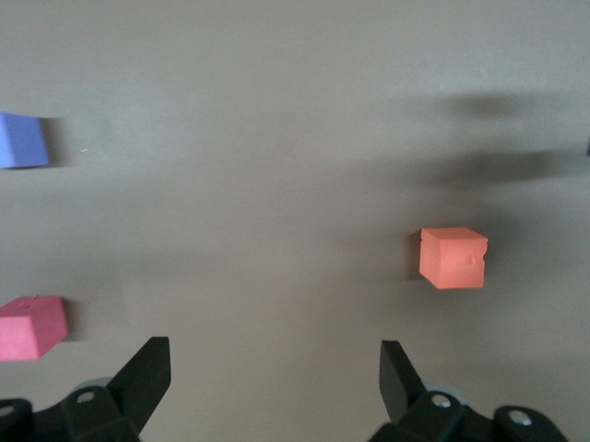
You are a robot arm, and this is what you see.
Input: Which side of the purple-blue cube seen at [20, 141] would you tap to send it away from the middle of the picture, right or left?
(1) right (2) left
Output: (1)
Input: With sorted(objs, key=lambda o: -o.x), would the pinkish-red cube seen at [30, 327] appear before or after a detection at the image's centre column?
(1) after (2) before
Output: (1)
Input: In a photo editor, should I drag the purple-blue cube seen at [20, 141] left or right to bring it horizontally closer to the orange block seen at [453, 258]?
(1) right (2) left
Output: (1)
Input: Which direction, right or left as seen by the camera, moves the pinkish-red cube seen at [30, 327] horizontally farther from the orange block seen at [453, 258]?
(1) left (2) right
Output: (1)
